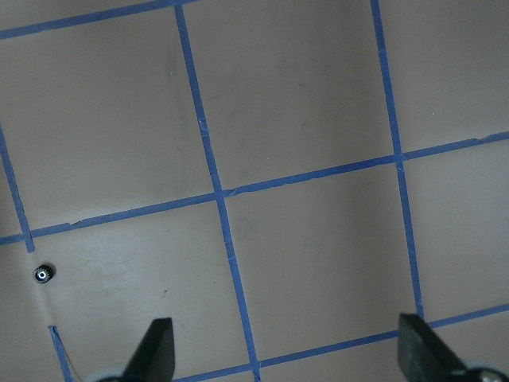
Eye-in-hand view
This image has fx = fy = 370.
the small black bearing gear at pixel (44,272) left-right relation to gripper = left
end effector to the small black bearing gear at pixel (44,272) axial = 298 millimetres
